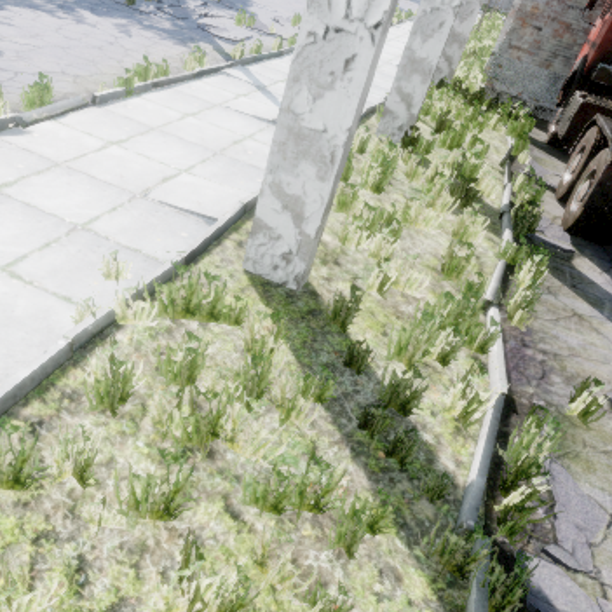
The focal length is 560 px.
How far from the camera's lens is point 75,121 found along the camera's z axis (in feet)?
23.8

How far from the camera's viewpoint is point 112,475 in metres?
3.11

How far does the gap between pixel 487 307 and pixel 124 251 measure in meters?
3.68

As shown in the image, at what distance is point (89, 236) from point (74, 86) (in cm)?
450

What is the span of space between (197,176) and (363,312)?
290cm

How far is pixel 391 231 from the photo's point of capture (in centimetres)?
659

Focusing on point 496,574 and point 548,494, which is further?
point 548,494

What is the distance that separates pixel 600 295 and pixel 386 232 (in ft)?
9.91

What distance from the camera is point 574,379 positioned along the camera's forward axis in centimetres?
534

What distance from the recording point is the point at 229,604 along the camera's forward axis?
2.59m

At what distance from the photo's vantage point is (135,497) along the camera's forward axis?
2.88m

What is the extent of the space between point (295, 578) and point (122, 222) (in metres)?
3.82

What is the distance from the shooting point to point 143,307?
444 centimetres

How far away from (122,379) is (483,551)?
7.65 ft

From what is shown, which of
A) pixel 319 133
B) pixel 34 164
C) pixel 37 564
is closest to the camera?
pixel 37 564

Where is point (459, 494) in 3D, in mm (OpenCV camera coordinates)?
(1007, 1254, 3751)

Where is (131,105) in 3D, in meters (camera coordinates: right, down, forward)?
(-2.65, -3.02, 8.33)

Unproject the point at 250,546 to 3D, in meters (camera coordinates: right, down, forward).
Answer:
(-0.31, 1.31, 3.00)

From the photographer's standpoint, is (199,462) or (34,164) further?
(34,164)

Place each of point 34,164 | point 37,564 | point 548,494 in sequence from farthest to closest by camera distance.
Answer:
point 34,164
point 548,494
point 37,564

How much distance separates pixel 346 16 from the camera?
13.4ft

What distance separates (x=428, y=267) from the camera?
646 cm

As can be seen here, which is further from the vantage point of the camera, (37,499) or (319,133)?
(319,133)
